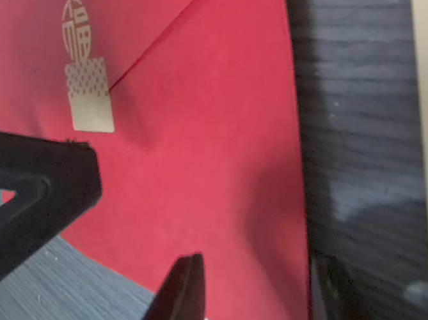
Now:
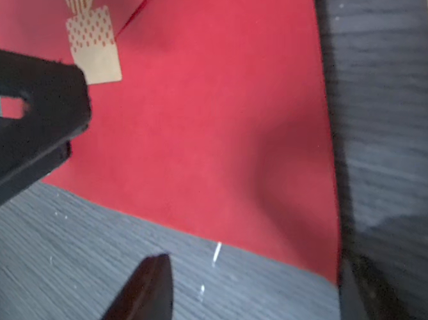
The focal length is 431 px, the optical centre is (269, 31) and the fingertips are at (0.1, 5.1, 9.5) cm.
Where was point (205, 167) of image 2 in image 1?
[187, 233]
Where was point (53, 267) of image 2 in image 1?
[41, 306]
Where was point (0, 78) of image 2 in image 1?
[23, 164]
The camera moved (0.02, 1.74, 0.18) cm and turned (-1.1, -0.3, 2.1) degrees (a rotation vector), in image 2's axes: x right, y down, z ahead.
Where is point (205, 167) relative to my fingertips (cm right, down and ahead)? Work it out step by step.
Match in image 1: (187, 233)
Lens distortion: small
With the camera's turn undone = (187, 233) rotated by (1.1, 0.3, -2.1) degrees = (197, 226)
Parallax in y = 226 − 167 = 59 px
Pixels from centre = 226 − 31 = 195 px
Depth = (focal length × move down − pixels from centre × move ahead) ÷ parallax = (431 × 1.74 − 195 × 0.18) ÷ 59 = (749.94 − 35.1) ÷ 59 = 714.84 ÷ 59 = 12.1 cm
Right of the camera ≈ -1.8 cm
Down from the camera ≈ 3.6 cm
From the fingertips = (right, down, depth) − fingertips = (-1.8, 3.6, 12.1) − (0.1, 5.1, 9.5) = (-1.9, -1.5, 2.6) cm
Would the fingertips close on that exact spot? no
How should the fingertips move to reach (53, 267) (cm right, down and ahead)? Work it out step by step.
Match in image 1: (41, 306)
Lens distortion: small, but non-square pixels can throw off triangulation
Estimated depth ≈ 21.8 cm
Right of the camera ≈ -10.9 cm
Down from the camera ≈ 11.2 cm
From the fingertips = (right, down, depth) − fingertips = (-10.9, 11.2, 21.8) − (0.1, 5.1, 9.5) = (-11.0, 6.1, 12.3) cm
Would the fingertips close on that exact spot? no
